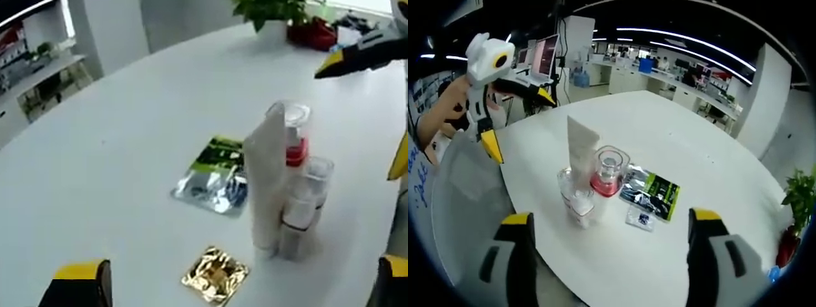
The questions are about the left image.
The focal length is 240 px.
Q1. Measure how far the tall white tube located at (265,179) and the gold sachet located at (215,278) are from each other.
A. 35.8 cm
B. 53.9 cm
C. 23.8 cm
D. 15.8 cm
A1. D.

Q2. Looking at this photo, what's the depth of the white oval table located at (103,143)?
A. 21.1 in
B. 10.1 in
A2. A.

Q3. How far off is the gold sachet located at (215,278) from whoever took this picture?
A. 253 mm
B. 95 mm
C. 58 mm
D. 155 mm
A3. A.

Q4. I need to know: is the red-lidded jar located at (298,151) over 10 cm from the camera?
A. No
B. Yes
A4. B.

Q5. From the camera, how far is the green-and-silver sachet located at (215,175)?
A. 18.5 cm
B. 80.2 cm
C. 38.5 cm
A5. C.

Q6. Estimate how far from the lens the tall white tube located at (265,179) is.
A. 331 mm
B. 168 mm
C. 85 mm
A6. B.

